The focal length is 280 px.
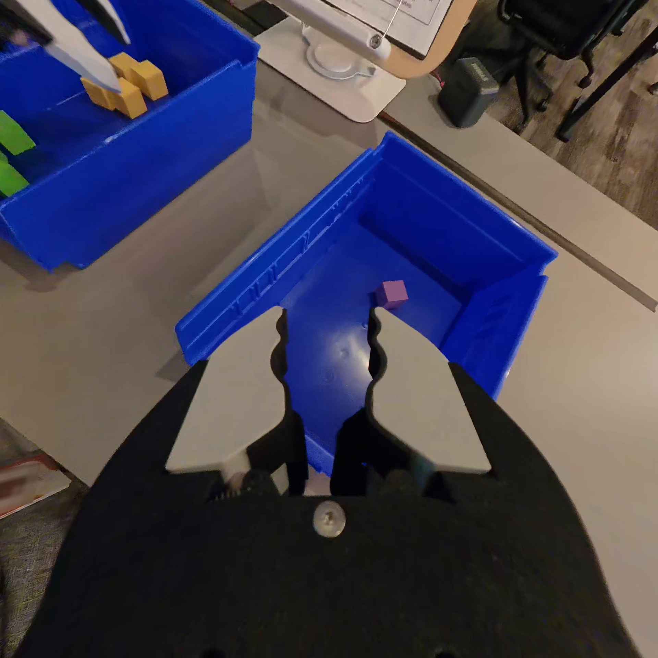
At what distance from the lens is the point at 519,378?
340mm

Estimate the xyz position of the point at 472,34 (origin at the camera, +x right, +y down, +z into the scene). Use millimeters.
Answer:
(1016, -2085, 1956)

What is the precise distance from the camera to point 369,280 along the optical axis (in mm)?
341

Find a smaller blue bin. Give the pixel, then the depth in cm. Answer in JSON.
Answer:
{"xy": [463, 228], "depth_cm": 30.8}

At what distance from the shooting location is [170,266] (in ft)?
0.982

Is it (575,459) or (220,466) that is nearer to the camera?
(220,466)

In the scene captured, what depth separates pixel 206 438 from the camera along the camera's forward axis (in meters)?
0.068

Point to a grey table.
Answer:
(178, 313)

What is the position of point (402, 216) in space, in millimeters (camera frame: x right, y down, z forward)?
(90, -139, 340)

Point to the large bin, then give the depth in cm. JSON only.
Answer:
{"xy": [142, 167], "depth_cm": 25.8}

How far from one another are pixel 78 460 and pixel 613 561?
532 mm

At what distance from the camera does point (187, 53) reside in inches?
13.02

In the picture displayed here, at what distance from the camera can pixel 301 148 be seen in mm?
388

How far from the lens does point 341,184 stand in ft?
0.844

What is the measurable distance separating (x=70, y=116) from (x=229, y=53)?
0.207 m

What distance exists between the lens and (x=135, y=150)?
0.241 m

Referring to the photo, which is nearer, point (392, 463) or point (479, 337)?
point (392, 463)

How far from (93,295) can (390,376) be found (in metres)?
0.320

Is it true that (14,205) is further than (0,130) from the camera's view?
No

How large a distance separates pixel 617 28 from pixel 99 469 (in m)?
4.247

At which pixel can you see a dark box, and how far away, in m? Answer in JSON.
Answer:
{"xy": [466, 92], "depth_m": 0.432}
